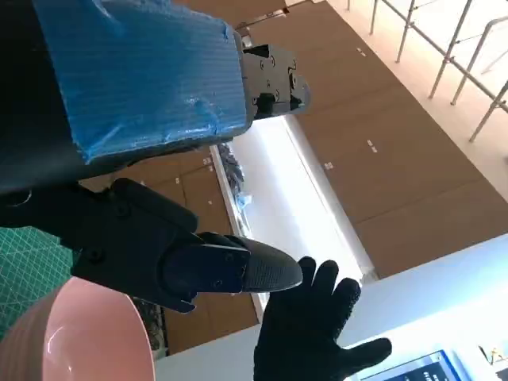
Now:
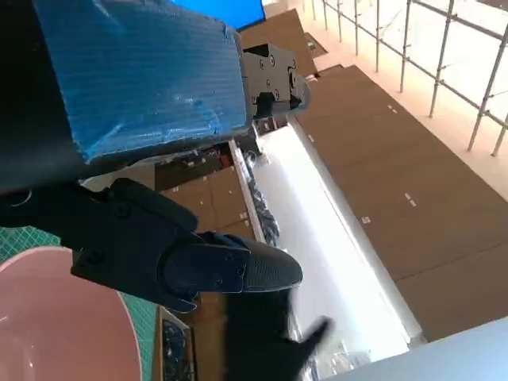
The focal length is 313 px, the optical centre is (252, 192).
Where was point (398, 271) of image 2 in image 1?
[357, 215]
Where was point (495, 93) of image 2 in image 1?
[461, 39]
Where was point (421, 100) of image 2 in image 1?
[390, 43]
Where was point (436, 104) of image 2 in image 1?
[405, 48]
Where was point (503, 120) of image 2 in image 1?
[465, 68]
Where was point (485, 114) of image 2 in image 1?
[449, 61]
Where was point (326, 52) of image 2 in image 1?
out of view
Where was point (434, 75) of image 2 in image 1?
[405, 16]
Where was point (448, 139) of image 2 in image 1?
[412, 86]
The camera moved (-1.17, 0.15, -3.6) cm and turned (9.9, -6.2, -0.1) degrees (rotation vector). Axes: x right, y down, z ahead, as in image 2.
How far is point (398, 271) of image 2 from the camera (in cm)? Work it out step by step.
In image 1: (357, 215)
Lens distortion: small
Corrected for the turn = (357, 215) rotated by (-9.9, 6.2, 0.1) degrees = (400, 273)
Parallax in x = 400 - 398 = 2 px, too small to triangulate
Estimated depth ≈ 195.1 cm
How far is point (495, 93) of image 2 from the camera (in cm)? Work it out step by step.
In image 1: (461, 39)
Lens distortion: small
Corrected for the turn = (461, 39) rotated by (-9.9, 6.2, 0.1) degrees = (497, 93)
Parallax in x = 497 - 495 = 2 px, too small to triangulate
Estimated depth ≈ 265.4 cm
